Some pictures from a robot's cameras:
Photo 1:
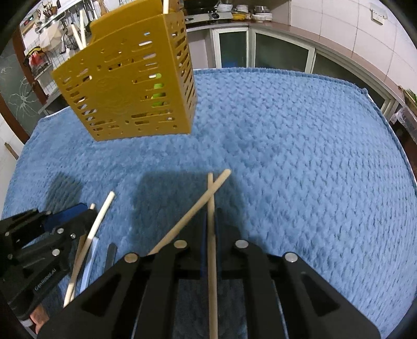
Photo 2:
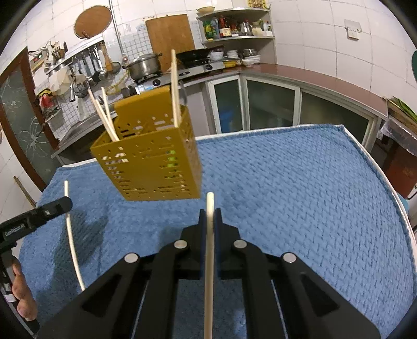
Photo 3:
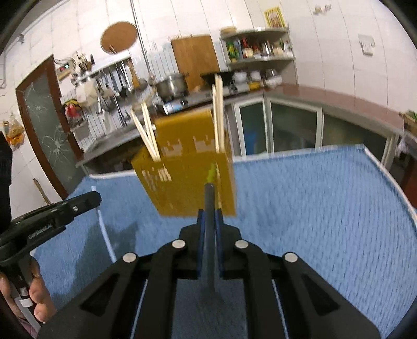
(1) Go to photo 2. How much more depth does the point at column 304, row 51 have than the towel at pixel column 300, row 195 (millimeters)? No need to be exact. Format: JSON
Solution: {"value_mm": 710}
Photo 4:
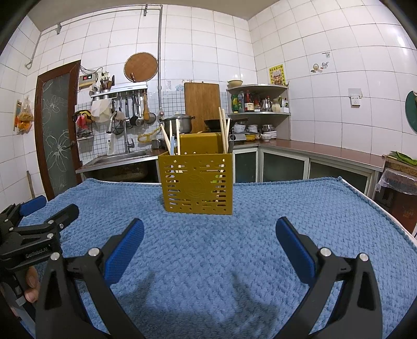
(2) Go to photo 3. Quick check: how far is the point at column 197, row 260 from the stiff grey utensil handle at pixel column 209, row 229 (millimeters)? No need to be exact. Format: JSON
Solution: {"value_mm": 49}
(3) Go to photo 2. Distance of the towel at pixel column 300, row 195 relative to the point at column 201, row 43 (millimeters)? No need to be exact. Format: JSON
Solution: {"value_mm": 1761}
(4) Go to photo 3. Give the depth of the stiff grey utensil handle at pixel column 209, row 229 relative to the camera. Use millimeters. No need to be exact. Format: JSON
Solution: {"value_mm": 114}
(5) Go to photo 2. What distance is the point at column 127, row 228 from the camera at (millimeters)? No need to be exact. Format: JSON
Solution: {"value_mm": 234}
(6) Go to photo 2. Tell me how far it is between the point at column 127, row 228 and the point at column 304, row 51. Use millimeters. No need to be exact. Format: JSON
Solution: {"value_mm": 1681}
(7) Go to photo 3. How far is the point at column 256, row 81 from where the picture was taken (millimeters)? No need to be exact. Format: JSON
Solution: {"value_mm": 1363}
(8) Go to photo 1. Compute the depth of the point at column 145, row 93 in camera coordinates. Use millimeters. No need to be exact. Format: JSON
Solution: {"value_mm": 131}
